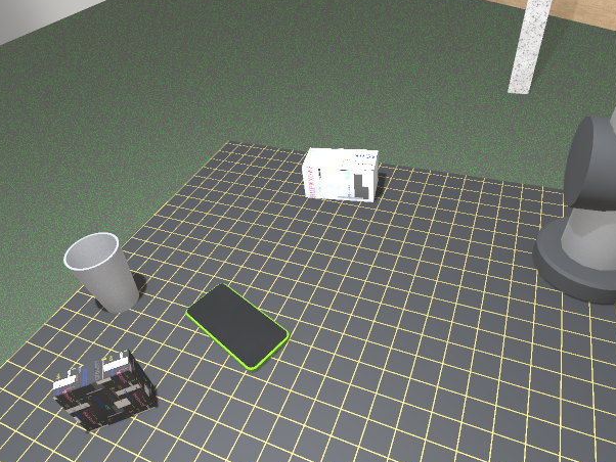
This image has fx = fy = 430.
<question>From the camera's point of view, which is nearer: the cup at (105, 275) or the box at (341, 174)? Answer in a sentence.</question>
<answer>When the cup at (105, 275) and the box at (341, 174) are compared by distance to the camera, the closer is the cup.</answer>
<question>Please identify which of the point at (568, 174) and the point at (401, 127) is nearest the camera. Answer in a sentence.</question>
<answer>When the point at (568, 174) and the point at (401, 127) are compared by distance to the camera, the closer is the point at (568, 174).</answer>
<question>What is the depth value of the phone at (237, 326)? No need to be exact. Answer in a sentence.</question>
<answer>By my estimate, the phone at (237, 326) is 589 millimeters from the camera.</answer>
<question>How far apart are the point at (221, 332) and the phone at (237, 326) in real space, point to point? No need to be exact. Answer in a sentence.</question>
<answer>In the real scene, the point at (221, 332) and the phone at (237, 326) are separated by 23 millimeters, point to point.</answer>
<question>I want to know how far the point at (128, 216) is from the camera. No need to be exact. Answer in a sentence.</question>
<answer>In this image, the depth of the point at (128, 216) is roughly 2014 millimeters.</answer>
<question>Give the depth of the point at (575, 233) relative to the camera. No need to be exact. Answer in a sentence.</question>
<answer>The z-distance from the camera to the point at (575, 233) is 564 millimeters.</answer>
